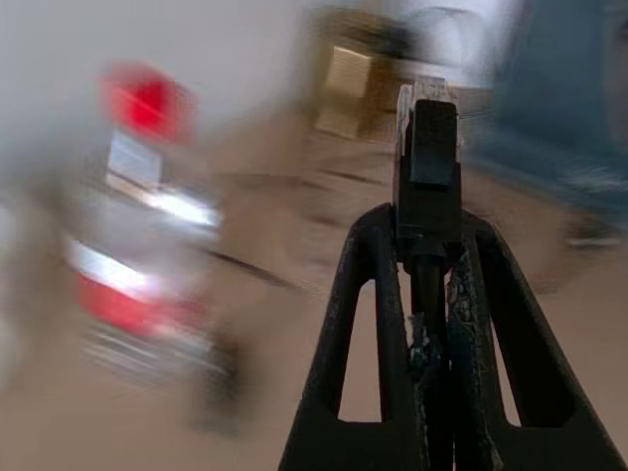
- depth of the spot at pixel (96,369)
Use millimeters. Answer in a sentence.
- The spot at pixel (96,369) lies at roughly 463 millimeters from the camera.
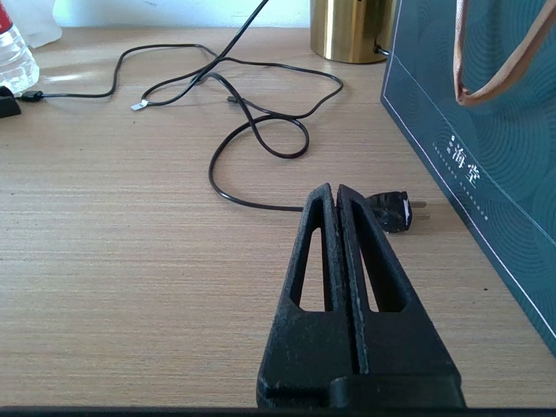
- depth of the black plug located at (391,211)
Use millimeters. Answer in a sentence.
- The black plug located at (391,211) lies at roughly 280 millimeters from the camera.
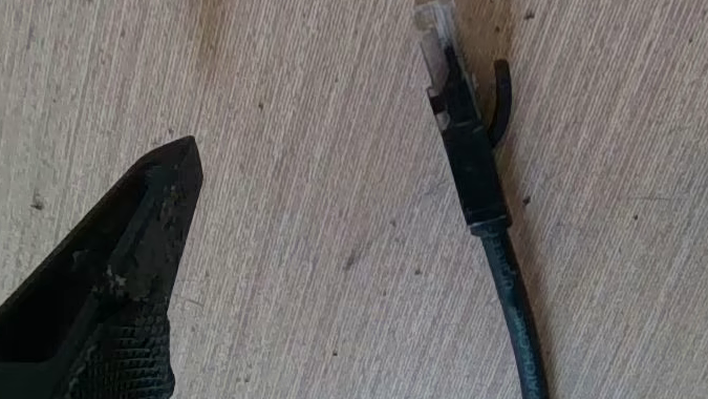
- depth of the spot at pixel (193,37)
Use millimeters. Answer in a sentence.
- The spot at pixel (193,37) lies at roughly 150 millimeters from the camera.
